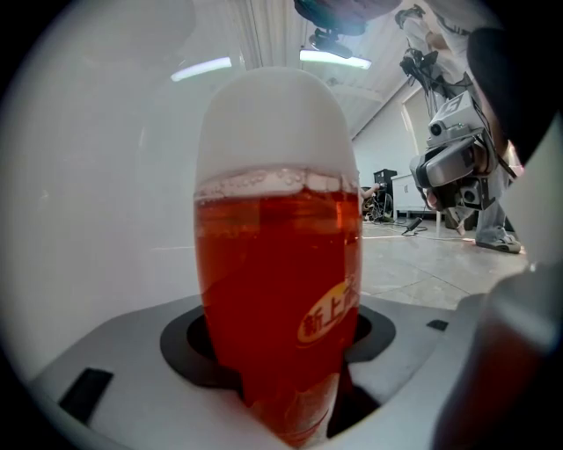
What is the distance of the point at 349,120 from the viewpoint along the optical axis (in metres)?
3.19

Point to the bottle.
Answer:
[277, 290]
